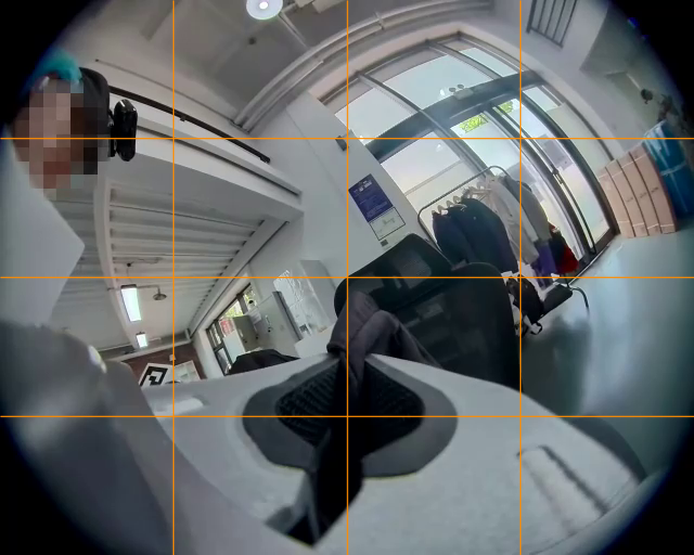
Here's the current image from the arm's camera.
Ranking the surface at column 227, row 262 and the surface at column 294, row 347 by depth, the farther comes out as the surface at column 227, row 262.
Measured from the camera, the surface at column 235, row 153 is 1.11m away.
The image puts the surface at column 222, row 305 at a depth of 3.01m.
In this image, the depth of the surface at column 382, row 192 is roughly 1.52m.
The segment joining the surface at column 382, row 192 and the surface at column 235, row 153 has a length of 1.44m.
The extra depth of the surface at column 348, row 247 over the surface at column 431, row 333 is 1.29m.
